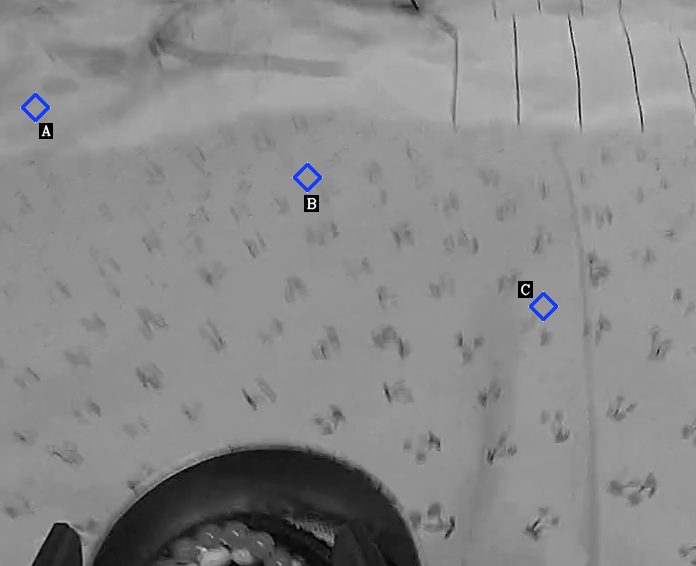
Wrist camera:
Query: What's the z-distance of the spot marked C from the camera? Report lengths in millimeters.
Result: approximately 239 millimeters
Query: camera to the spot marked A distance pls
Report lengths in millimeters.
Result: approximately 587 millimeters
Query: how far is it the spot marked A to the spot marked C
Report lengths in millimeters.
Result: approximately 628 millimeters
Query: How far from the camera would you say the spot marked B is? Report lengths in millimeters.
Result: approximately 365 millimeters
